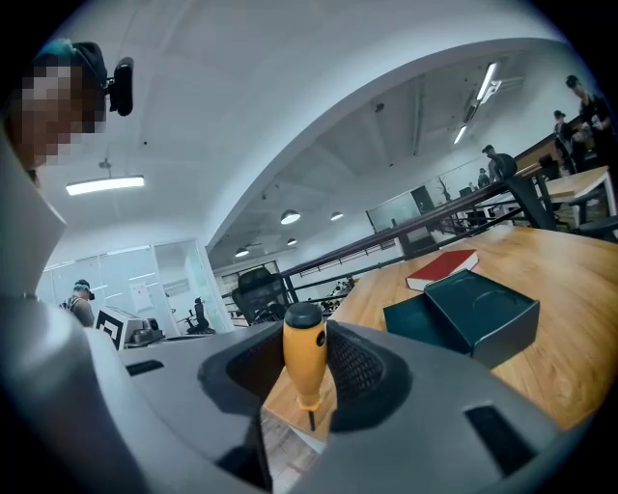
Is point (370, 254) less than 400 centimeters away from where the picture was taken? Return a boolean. False
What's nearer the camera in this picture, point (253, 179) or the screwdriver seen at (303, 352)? That's the screwdriver seen at (303, 352).
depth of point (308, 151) 321.2 centimeters.
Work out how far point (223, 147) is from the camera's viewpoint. Somewhere near 174.9 centimeters.
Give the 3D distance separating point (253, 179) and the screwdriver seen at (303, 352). Roughly 193.3 centimeters.
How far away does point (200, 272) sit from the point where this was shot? About 282.7 centimeters from the camera.
